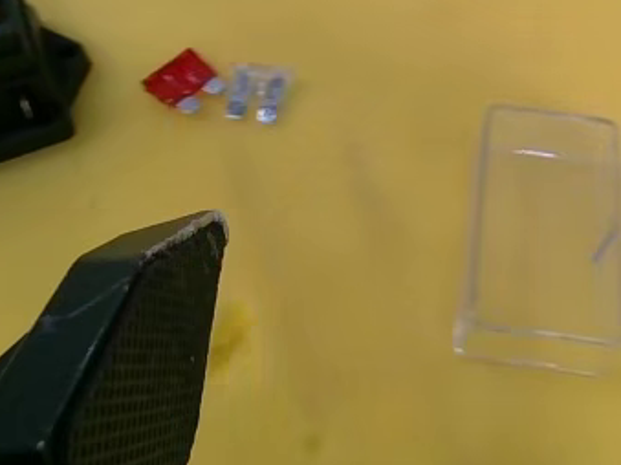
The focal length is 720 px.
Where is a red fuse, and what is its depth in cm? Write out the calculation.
Position in the image: (187, 74)
Opposite edges: (163, 101), (208, 63)
Apparent size = sqrt((208 - 163)^2 + (101 - 63)^2) = 59 px
Real size ≈ 1.7 cm
Depth = focal length * real size / apparent size = 720 * 1.7 / 59 = 20.7 cm
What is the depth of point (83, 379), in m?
0.061
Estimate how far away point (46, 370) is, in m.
0.061
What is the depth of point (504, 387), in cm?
16.8
